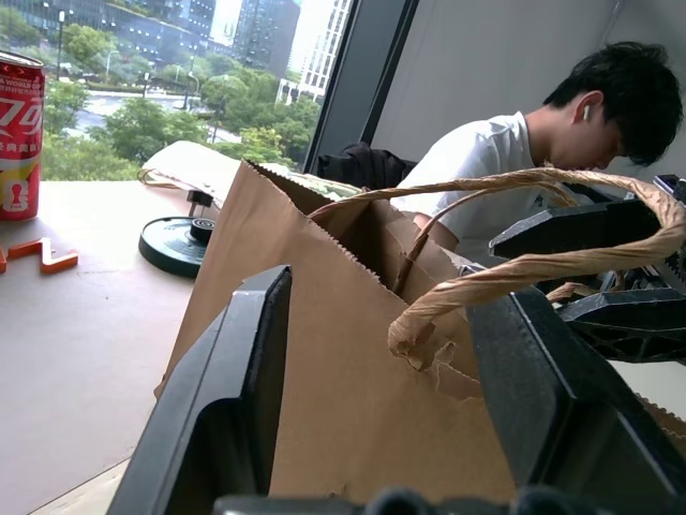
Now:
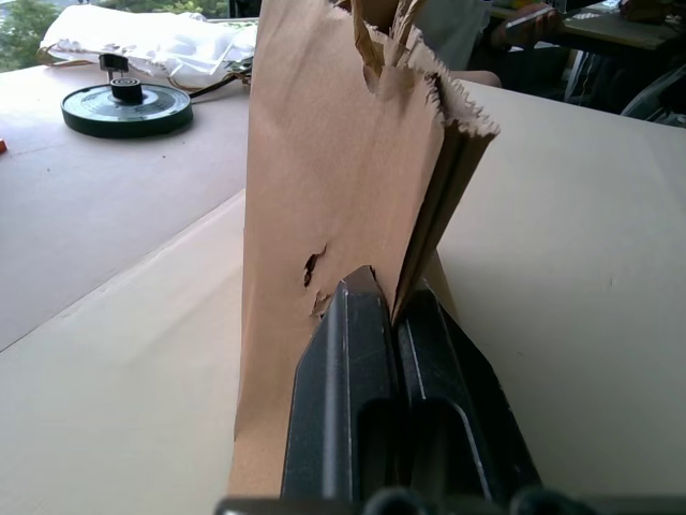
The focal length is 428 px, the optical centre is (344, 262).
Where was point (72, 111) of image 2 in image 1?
[148, 239]
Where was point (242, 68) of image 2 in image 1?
hidden
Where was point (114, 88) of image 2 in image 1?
[193, 227]
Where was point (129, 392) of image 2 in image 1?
out of view
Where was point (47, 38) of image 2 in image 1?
[151, 161]
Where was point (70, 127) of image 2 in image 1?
[141, 253]
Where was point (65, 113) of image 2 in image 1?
[142, 239]
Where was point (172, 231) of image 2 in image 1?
hidden
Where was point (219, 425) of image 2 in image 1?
out of view
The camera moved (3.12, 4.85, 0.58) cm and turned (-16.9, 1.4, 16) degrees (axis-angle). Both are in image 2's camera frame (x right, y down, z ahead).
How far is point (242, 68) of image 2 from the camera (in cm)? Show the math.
In image 1: hidden, so can't triangulate
Estimated depth ≈ 47.1 cm
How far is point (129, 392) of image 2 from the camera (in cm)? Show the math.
In image 1: out of view, so can't triangulate
Estimated depth ≈ 16.4 cm
